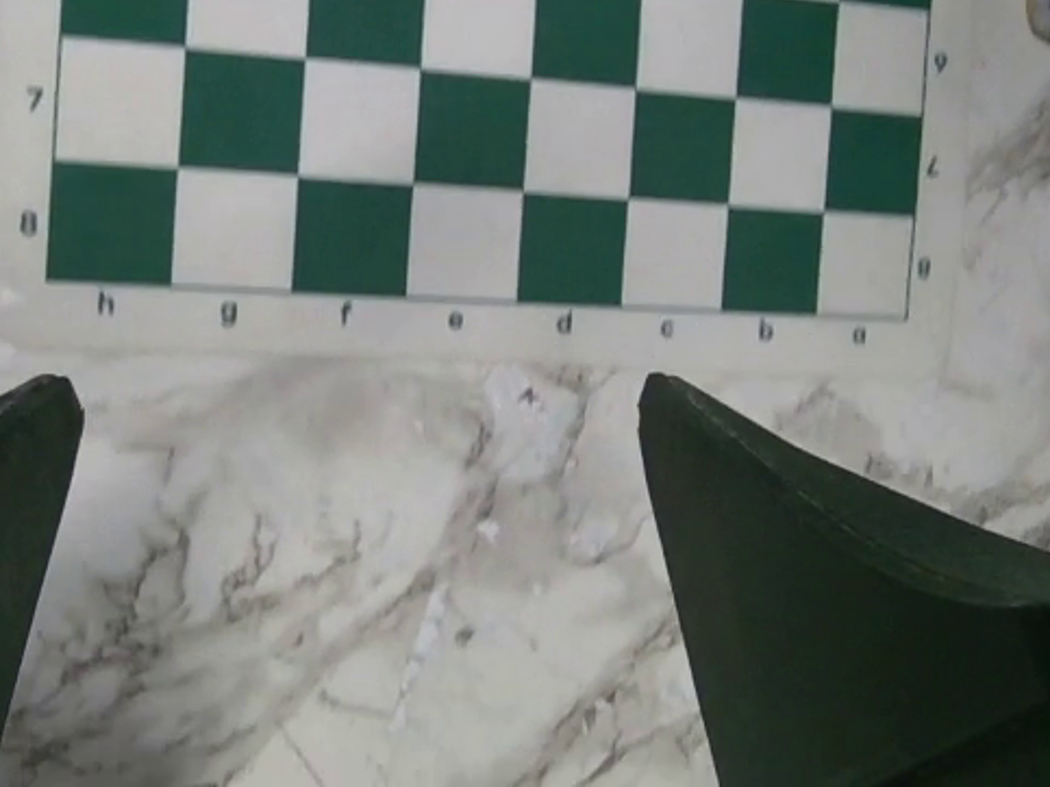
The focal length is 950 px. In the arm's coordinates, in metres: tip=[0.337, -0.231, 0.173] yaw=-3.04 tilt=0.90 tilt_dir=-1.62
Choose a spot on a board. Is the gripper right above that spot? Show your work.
Board: pixel (479, 75)
Spot straight below the gripper: (287, 342)
Gap right in the picture ≈ 0.061 m
Gap up in the picture ≈ 0.086 m
Picture right, in the arm's axes = (cos(yaw), sin(yaw)) = (cos(-3.04), sin(-3.04)) = (-0.995, -0.101)
Picture up, in the arm's axes = (-sin(yaw), cos(yaw)) = (0.101, -0.995)
Move = gap right * picture right + gap up * picture up = 0.061 * (-0.995, -0.101) + 0.086 * (0.101, -0.995) = (-0.052, -0.092) m
Target = tip + move = (0.337, -0.231) + (-0.052, -0.092) = (0.285, -0.323) m
Distance to move = sqrt((-0.052)^2 + (-0.092)^2) = 0.106 m
Lined up (within 0.02 m)? 0.106 >= 0.02, so no
